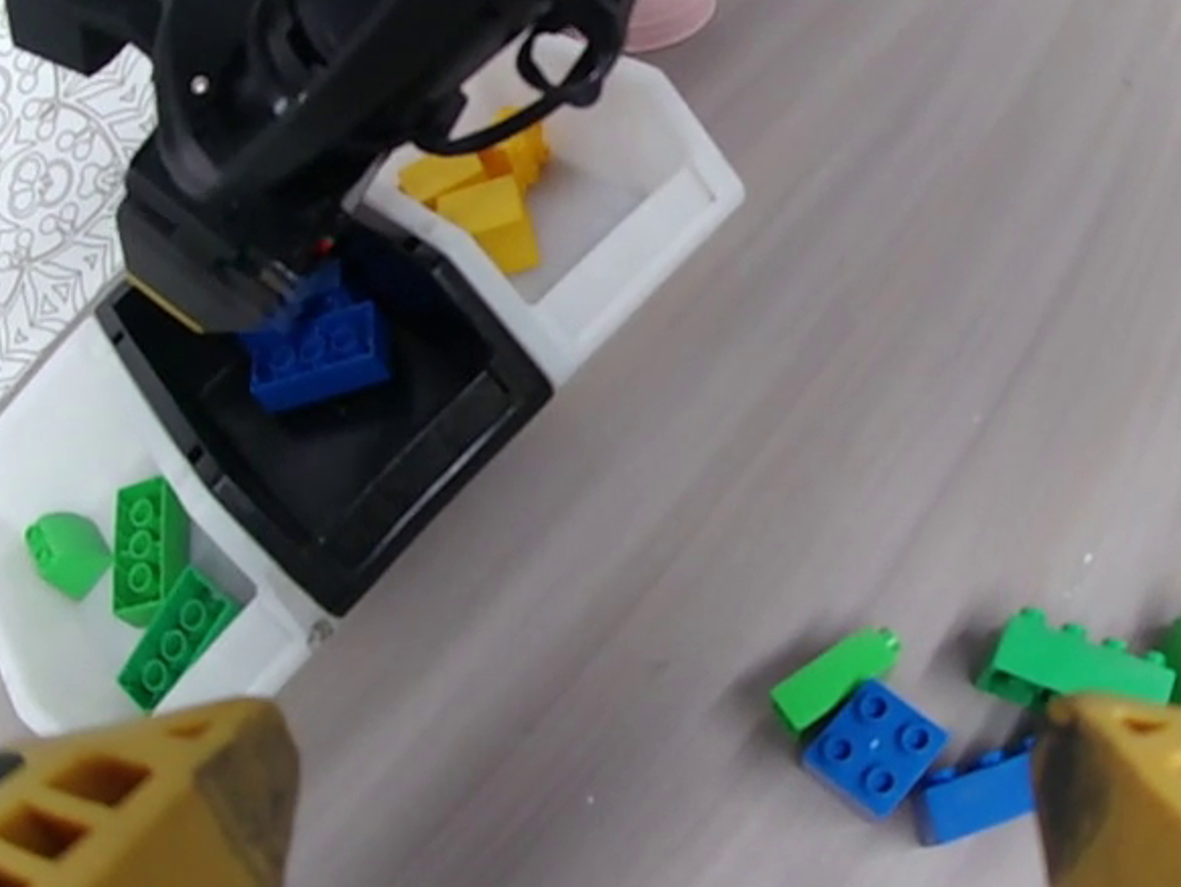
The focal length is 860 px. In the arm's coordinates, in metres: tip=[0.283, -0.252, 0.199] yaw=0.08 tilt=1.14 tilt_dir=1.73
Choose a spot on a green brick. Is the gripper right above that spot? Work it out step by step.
Green brick: at (806, 697)
Going straight down, the gripper lands at: (744, 853)
Gap right in the image: about 0.022 m
Gap up in the image: about 0.046 m
Image right, in the arm's axes = (cos(yaw), sin(yaw)) = (cos(0.08), sin(0.08)) = (0.997, 0.080)
Image up, in the arm's axes = (-sin(yaw), cos(yaw)) = (-0.080, 0.997)
Move = gap right * image right + gap up * image up = 0.022 * (0.997, 0.080) + 0.046 * (-0.080, 0.997) = (0.018, 0.048) m
Target = tip + move = (0.283, -0.252) + (0.018, 0.048) = (0.301, -0.204) m
Distance to move = sqrt(0.018^2 + 0.048^2) = 0.051 m
Lined up (within 0.02 m)? 0.051 >= 0.02, so no
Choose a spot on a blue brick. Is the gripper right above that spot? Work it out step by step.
Blue brick: at (879, 743)
Going straight down, the gripper lands at: (744, 853)
Gap right in the image: about 0.042 m
Gap up in the image: about 0.028 m
Image right, in the arm's axes = (cos(yaw), sin(yaw)) = (cos(0.08), sin(0.08)) = (0.997, 0.080)
Image up, in the arm's axes = (-sin(yaw), cos(yaw)) = (-0.080, 0.997)
Move = gap right * image right + gap up * image up = 0.042 * (0.997, 0.080) + 0.028 * (-0.080, 0.997) = (0.040, 0.031) m
Target = tip + move = (0.283, -0.252) + (0.040, 0.031) = (0.323, -0.221) m
Distance to move = sqrt(0.040^2 + 0.031^2) = 0.051 m
Lined up (within 0.02 m)? 0.051 >= 0.02, so no
